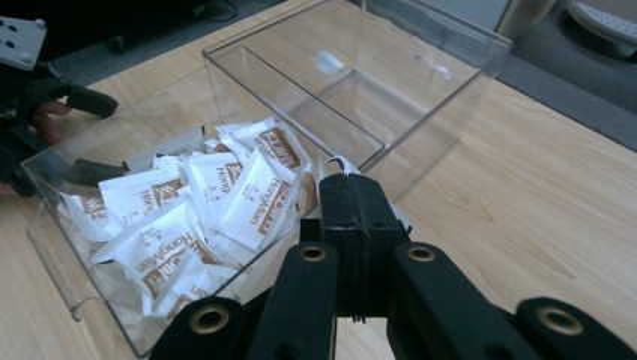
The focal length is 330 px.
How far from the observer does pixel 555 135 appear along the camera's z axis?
35.3 centimetres

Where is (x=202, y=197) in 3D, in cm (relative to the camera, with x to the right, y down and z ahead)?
(-7.8, 1.2, 21.9)

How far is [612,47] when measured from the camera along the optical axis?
149.4cm

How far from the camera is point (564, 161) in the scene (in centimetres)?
33.2

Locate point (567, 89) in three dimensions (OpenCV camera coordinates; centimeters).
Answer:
(101.9, -37.1, 132.5)

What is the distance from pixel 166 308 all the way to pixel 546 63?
174.5cm

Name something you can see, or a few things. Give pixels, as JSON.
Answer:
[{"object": "sachet", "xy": [343, 164]}]

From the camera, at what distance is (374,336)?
0.764ft

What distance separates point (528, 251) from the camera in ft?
0.899

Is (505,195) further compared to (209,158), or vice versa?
(505,195)

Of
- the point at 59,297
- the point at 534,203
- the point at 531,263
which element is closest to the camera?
the point at 59,297

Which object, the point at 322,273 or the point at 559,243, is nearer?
the point at 322,273

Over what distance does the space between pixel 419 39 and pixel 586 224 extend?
0.227 m

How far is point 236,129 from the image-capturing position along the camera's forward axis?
26.9 centimetres

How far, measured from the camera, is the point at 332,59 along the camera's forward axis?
36.6cm

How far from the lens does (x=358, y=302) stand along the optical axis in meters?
0.083

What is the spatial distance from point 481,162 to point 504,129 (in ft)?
0.198

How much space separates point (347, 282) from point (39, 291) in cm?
27.7
